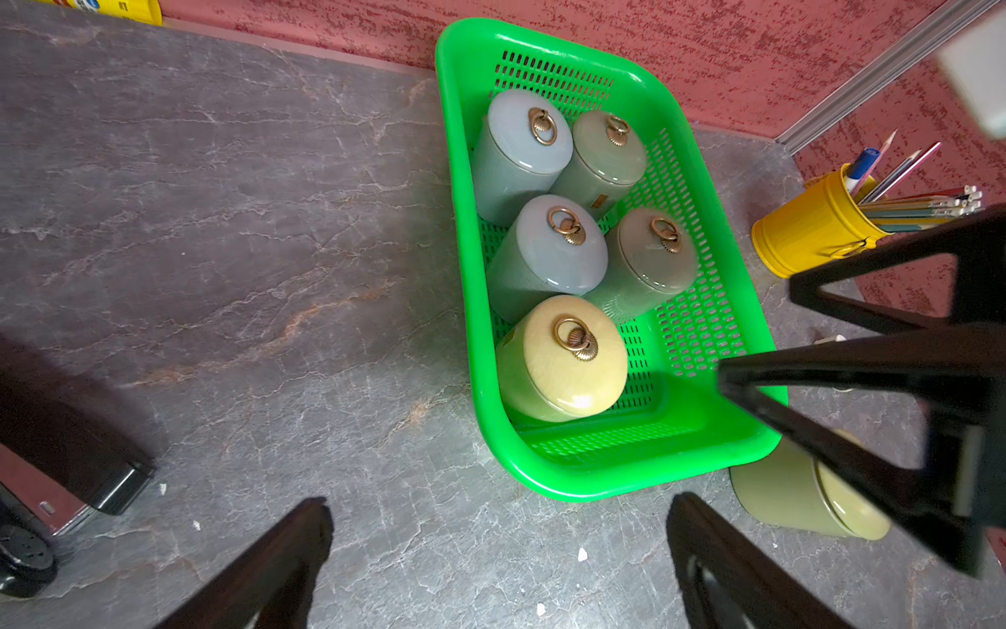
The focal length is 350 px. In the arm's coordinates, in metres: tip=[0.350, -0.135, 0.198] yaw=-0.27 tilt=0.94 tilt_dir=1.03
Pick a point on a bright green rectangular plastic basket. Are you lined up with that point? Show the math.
Bright green rectangular plastic basket: at (616, 464)
Where the gripper would land if lowered straight down: (410, 493)
Offset right in the image ≈ 0.112 m
Offset up in the image ≈ 0.016 m
Image right, in the arm's axes = (cos(yaw), sin(yaw)) = (cos(-0.27), sin(-0.27)) = (0.964, -0.267)
Image up, in the arm's axes = (-sin(yaw), cos(yaw)) = (0.267, 0.964)
Move = offset right × image right + offset up × image up = 0.112 × (0.964, -0.267) + 0.016 × (0.267, 0.964) = (0.112, -0.014) m
New position = tip + move = (0.350, -0.135) + (0.112, -0.014) = (0.462, -0.149) m
Length of the move = √(0.112² + (-0.014)²) = 0.113 m
Lined up (within 0.02 m)? 0.113 ≥ 0.02, so no
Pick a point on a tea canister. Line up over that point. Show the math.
Tea canister: at (550, 258)
Where the gripper would land if lowered straight down: (410, 493)
Offset right in the image ≈ 0.073 m
Offset up in the image ≈ 0.144 m
Image right, in the arm's axes = (cos(yaw), sin(yaw)) = (cos(-0.27), sin(-0.27)) = (0.964, -0.267)
Image up, in the arm's axes = (-sin(yaw), cos(yaw)) = (0.267, 0.964)
Move = offset right × image right + offset up × image up = 0.073 × (0.964, -0.267) + 0.144 × (0.267, 0.964) = (0.109, 0.119) m
New position = tip + move = (0.350, -0.135) + (0.109, 0.119) = (0.459, -0.016) m
Length of the move = √(0.109² + 0.119²) = 0.161 m
Already lined up (within 0.02 m)? 0.161 ≥ 0.02, so no
